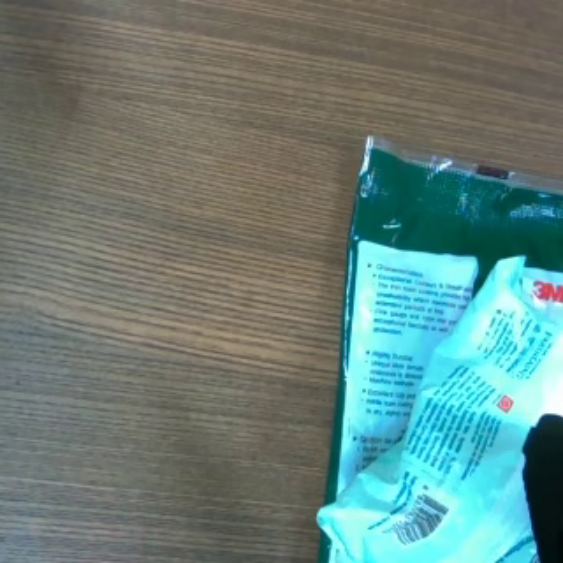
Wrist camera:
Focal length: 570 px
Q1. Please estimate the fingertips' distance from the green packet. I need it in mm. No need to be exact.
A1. The fingertips are 189 mm from the green packet.

